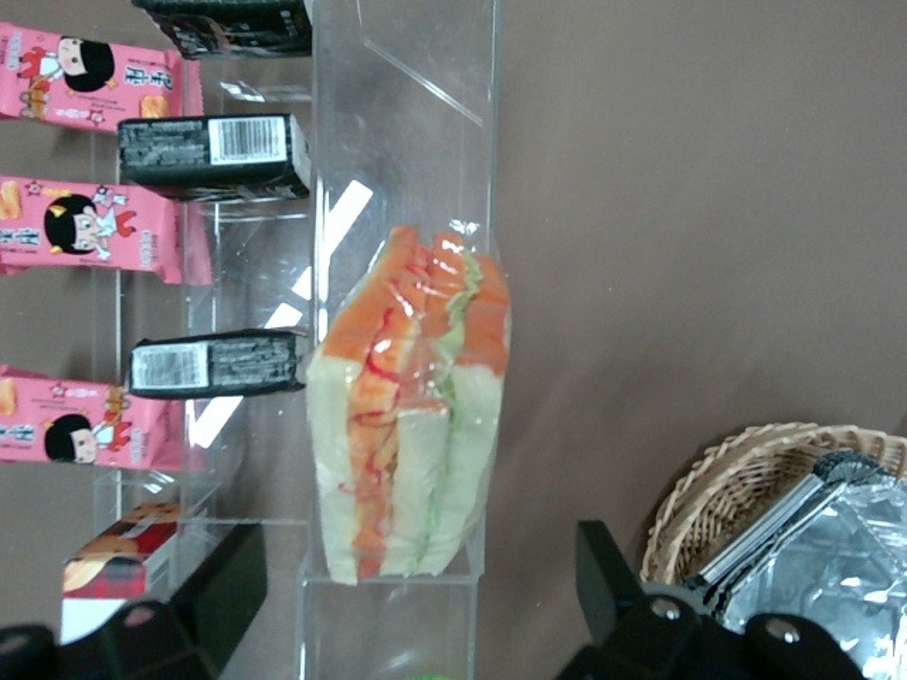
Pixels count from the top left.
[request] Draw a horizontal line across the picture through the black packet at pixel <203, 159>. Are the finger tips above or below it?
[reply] Below.
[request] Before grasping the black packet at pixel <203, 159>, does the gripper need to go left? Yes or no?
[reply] Yes.
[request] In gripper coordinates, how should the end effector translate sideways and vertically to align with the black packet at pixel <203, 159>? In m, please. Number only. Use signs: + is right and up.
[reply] [-0.101, 0.120]
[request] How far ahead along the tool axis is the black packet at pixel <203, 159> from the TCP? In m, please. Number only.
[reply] 0.093
